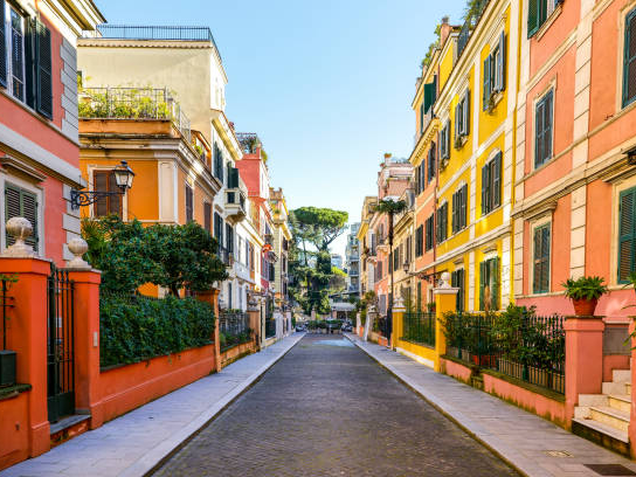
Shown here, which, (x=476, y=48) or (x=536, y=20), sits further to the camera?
(x=476, y=48)

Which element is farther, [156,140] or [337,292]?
[337,292]

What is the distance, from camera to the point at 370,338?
35.4 meters

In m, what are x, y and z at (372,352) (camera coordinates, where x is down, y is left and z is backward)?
(5.51, -2.63, -24.06)

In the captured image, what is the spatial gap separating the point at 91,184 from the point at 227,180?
991cm

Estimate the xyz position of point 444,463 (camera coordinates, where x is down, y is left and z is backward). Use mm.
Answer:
(2784, -1570, -6134)

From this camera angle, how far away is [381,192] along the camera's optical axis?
45561 mm

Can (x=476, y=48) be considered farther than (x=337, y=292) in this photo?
No

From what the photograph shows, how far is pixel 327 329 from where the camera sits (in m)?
55.8

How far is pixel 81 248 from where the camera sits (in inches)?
297

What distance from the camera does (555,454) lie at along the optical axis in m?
6.20

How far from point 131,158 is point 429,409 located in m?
13.8

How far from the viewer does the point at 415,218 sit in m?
28.3

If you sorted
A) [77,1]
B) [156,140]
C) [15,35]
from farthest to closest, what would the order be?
[156,140], [77,1], [15,35]

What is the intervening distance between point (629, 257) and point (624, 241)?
13.7 inches

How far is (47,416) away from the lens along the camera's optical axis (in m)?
6.38

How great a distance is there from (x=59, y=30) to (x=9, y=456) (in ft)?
31.1

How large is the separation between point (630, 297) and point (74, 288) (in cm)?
901

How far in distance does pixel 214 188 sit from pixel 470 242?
12.2m

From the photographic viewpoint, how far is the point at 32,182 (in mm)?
10411

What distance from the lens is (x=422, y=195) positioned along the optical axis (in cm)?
2622

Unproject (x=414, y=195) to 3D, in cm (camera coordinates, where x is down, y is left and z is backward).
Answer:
(-251, -569, -2926)

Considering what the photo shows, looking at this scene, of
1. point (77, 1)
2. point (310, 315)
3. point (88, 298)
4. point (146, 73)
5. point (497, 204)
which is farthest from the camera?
point (310, 315)
